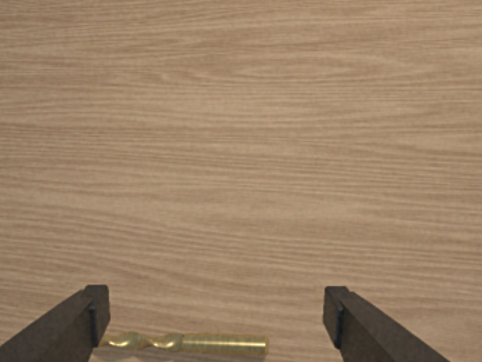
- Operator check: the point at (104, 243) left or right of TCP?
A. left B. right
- A
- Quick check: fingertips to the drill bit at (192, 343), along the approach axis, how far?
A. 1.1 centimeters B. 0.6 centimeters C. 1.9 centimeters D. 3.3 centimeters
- D
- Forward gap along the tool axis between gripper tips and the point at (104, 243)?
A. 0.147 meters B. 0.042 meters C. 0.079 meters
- C
